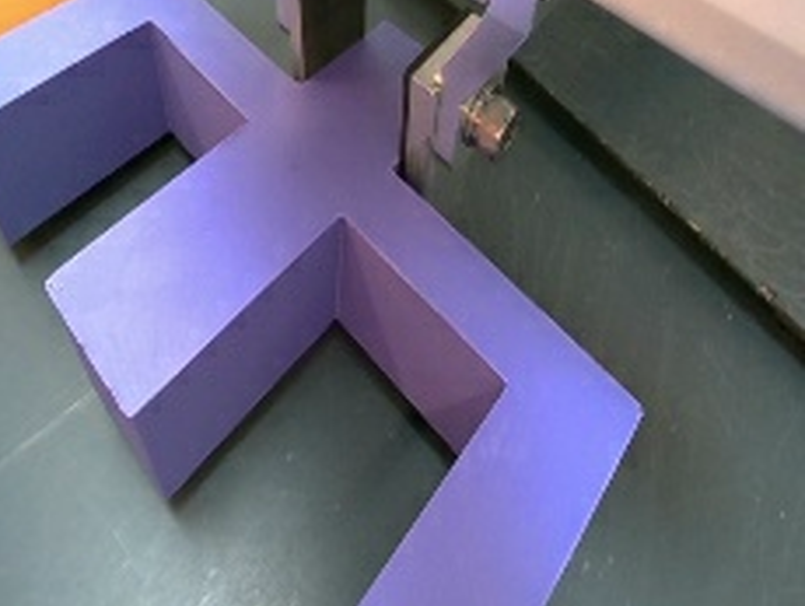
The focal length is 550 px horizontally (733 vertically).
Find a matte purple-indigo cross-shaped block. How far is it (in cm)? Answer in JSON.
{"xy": [295, 222], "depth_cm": 11.9}
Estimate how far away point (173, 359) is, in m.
0.102
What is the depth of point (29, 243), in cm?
15.5
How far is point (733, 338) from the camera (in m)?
0.154
